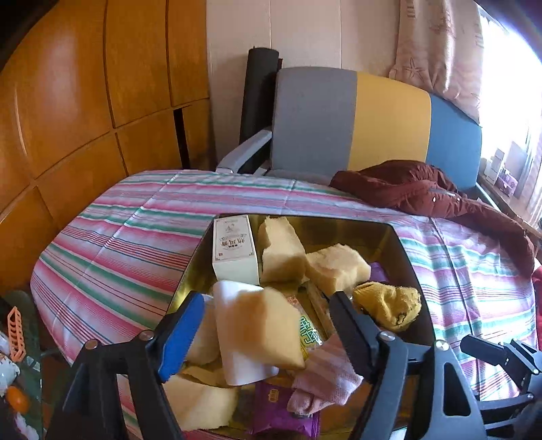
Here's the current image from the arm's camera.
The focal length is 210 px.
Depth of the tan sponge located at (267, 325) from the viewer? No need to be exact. ~14cm
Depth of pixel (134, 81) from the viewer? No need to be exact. ~55cm
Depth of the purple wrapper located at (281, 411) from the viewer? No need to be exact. ~13cm
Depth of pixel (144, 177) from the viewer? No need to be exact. ~56cm
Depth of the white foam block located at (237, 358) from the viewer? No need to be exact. ~15cm
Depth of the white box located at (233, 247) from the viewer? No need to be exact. ~25cm
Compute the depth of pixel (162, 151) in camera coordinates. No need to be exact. ~88cm
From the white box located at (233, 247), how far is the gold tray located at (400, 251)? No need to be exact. ~22cm
